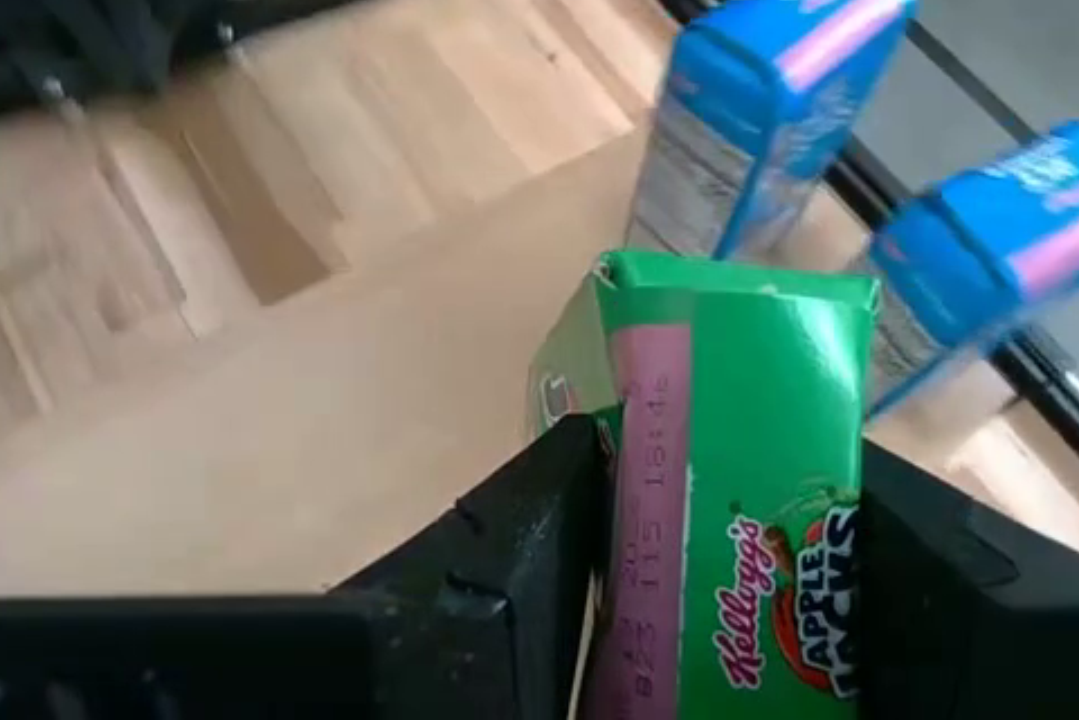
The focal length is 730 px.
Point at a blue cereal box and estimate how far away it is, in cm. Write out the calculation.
Pixel: (1014, 232)
Edges: (939, 185), (1027, 318)
Size in pixels = sqrt((1027 - 939)^2 + (318 - 185)^2) = 159 px
Physical size: about 4.0 cm
Distance = focal length * physical size / size in pixels = 730 * 4.0 / 159 = 18.4 cm
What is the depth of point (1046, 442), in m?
0.467
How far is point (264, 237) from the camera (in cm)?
44.5
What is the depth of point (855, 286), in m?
0.087
